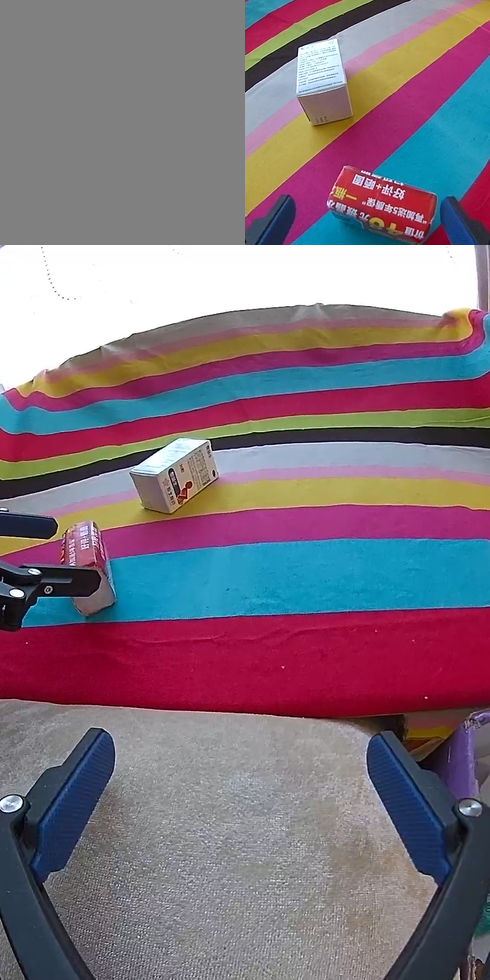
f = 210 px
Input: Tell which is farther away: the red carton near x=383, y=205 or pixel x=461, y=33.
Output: pixel x=461, y=33
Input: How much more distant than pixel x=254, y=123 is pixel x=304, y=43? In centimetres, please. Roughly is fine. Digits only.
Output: 7
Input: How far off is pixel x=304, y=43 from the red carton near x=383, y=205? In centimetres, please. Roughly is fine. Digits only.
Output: 24
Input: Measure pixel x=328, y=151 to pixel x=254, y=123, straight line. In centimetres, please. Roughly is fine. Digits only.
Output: 9
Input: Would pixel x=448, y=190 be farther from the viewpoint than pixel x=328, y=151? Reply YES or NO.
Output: NO
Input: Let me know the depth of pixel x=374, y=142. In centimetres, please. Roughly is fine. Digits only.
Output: 17
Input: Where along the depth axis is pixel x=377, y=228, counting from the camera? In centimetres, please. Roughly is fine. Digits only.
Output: 10
